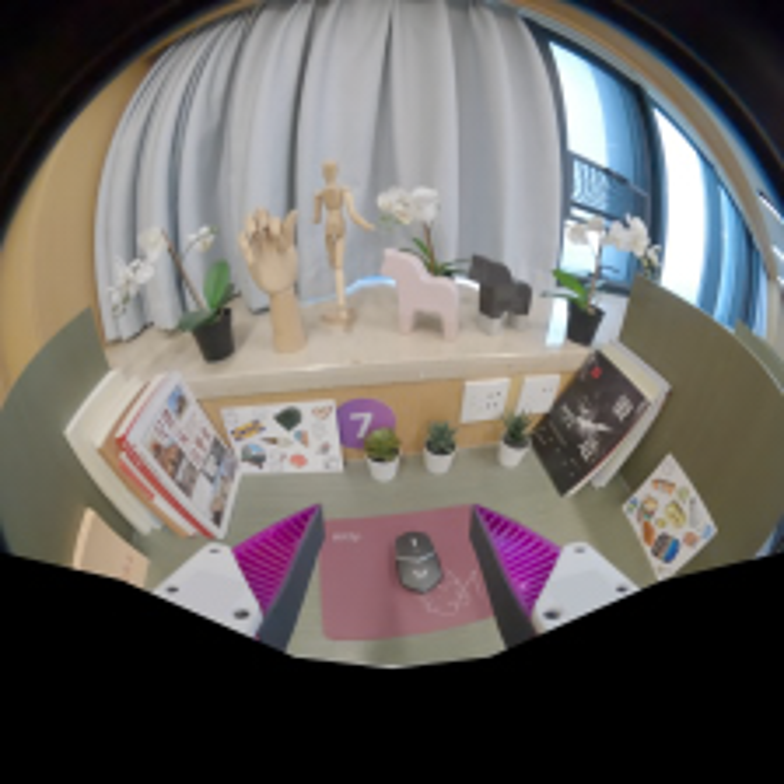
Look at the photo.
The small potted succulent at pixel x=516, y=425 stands 10.1 cm high.
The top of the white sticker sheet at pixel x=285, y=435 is 13.8 cm above the tabletop.
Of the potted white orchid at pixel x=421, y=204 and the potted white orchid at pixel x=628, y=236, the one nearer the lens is the potted white orchid at pixel x=628, y=236.
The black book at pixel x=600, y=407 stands 20.4 cm high.
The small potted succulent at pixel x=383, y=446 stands 9.5 cm high.
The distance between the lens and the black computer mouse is 37.6 cm.
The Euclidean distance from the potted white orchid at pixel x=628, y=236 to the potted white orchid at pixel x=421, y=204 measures 39.2 cm.
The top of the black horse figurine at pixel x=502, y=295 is 35.3 cm above the tabletop.
